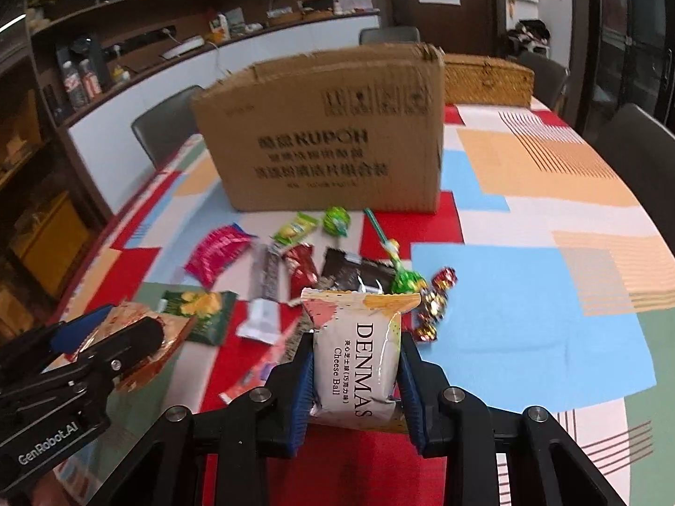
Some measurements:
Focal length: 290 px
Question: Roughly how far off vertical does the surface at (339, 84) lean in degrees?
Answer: ~2°

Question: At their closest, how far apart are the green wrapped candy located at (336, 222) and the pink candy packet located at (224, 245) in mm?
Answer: ~70 millimeters

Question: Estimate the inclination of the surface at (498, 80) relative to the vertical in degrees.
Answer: ~2°

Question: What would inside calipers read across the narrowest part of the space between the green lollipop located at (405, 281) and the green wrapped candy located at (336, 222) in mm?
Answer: ~19 millimeters

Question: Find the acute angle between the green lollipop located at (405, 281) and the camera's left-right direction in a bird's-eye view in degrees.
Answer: ~73°

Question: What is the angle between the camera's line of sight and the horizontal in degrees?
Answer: ~46°

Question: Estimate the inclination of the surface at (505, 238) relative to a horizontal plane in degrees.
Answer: ~0°

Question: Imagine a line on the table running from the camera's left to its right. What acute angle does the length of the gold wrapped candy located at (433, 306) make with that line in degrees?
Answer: ~60°

